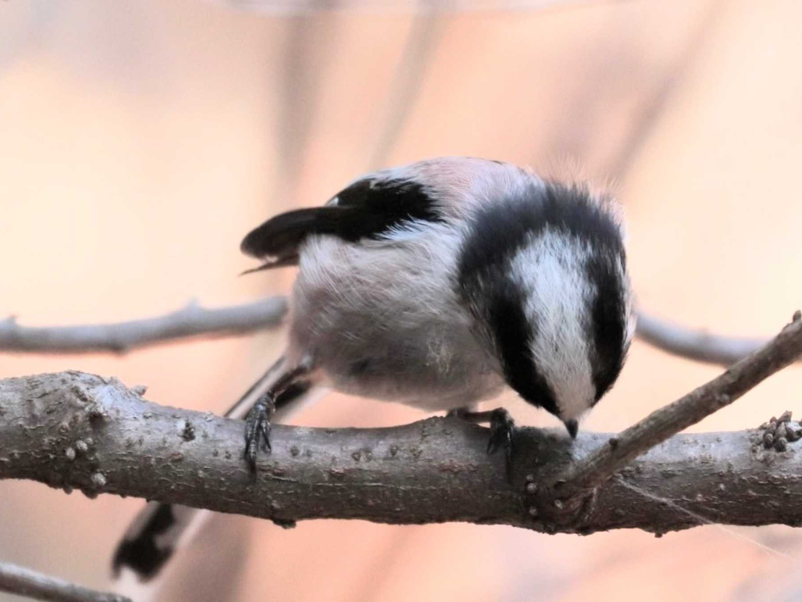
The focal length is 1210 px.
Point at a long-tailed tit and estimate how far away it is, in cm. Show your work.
Location: (439, 303)
Opposite edges: (114, 559), (618, 230)
Apparent span = sqrt((618 - 114)**2 + (559 - 230)**2) = 602 px
Actual span ~ 8.8 cm
Depth = focal length * actual span / apparent span = 1210 * 8.8 / 602 = 17.7 cm
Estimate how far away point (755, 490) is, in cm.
15.2
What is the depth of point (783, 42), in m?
0.256
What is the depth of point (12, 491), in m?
0.256
